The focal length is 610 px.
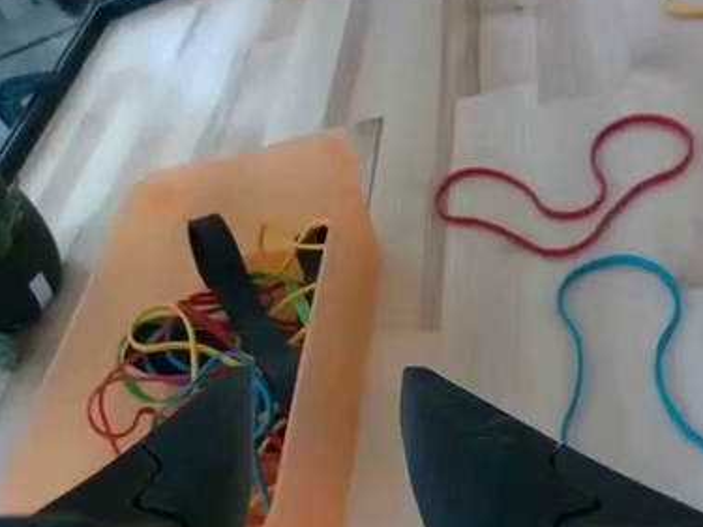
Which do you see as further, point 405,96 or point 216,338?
point 405,96

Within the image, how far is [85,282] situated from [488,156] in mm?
267

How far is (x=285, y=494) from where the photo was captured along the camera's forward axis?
186 millimetres

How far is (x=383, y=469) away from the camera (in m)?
0.244

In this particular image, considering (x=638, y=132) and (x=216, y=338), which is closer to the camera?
(x=216, y=338)

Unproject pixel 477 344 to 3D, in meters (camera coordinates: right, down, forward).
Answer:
(0.052, 0.034, 0.264)

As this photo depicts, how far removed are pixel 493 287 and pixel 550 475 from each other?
0.700 ft

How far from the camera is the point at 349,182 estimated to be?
264mm

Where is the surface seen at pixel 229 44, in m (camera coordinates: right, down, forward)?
(-0.105, -0.188, 0.518)

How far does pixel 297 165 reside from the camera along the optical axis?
0.294m

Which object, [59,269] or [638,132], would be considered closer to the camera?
[638,132]

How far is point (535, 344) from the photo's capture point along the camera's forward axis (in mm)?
255

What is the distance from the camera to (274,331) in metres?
0.277

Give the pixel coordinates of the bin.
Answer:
[323, 225]

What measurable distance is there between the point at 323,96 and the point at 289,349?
0.216m

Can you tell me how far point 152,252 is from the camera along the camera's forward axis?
12.41 inches

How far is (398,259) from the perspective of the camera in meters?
0.307

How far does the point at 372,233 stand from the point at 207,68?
0.946ft
